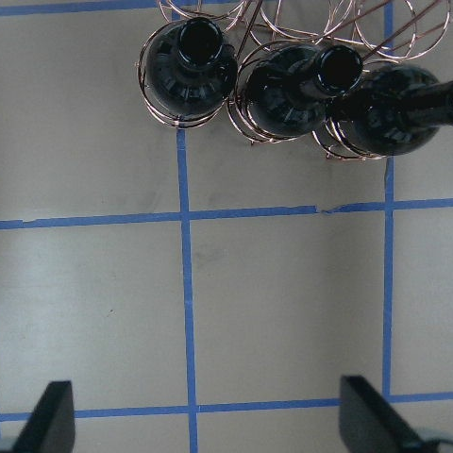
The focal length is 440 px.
<question>Teleop check — nudging the hand 0.4 metres forward, would it still be short of the near-black wine bottle near 398,108?</question>
<answer>no</answer>
<question>left shift needed to align gripper with the near-black wine bottle near 398,108?</question>
<answer>no</answer>
